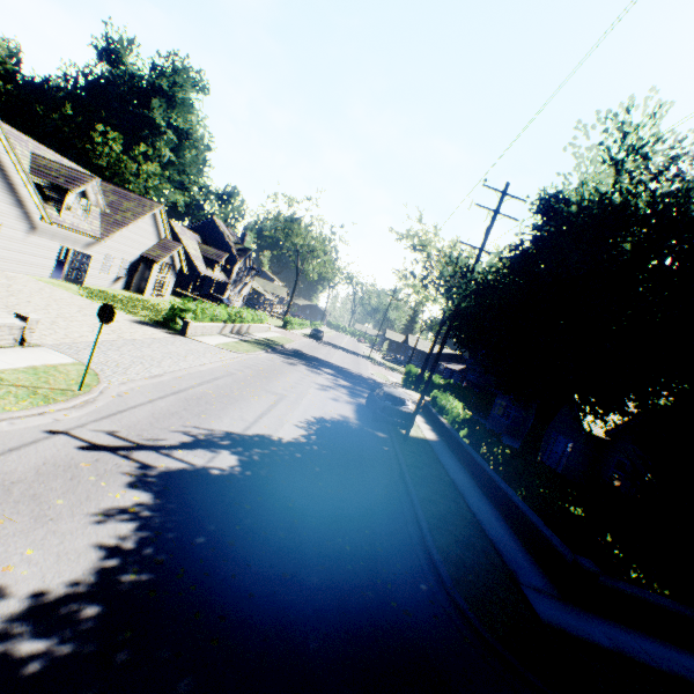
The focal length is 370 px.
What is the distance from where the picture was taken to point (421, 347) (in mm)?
75576

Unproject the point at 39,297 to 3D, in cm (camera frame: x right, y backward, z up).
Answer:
(-1454, -1761, 230)

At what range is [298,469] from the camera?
989 centimetres

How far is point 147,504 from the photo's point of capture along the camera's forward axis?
6260mm

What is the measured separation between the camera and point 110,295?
82.2 ft

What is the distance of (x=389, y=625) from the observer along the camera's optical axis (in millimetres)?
5635

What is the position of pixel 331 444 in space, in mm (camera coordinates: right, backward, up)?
(-536, -12739, -3392)

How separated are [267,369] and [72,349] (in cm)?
1007

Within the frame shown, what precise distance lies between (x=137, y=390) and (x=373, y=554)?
26.8 feet

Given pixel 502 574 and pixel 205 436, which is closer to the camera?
pixel 502 574

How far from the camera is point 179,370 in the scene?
1448cm

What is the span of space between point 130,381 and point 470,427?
49.4ft

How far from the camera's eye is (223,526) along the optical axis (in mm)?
6438

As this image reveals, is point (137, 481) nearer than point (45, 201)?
Yes

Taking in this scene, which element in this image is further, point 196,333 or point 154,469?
point 196,333

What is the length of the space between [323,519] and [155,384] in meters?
7.46

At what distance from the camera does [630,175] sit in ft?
37.1

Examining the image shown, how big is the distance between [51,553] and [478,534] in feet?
30.2

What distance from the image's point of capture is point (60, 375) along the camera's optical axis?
32.2 feet

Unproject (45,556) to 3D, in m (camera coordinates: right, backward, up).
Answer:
(-3.77, -4.62, -2.64)

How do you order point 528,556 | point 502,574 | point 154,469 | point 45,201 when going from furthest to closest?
point 45,201 → point 528,556 → point 502,574 → point 154,469

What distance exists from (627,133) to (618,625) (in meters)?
12.6

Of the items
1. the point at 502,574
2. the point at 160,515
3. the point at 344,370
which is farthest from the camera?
the point at 344,370
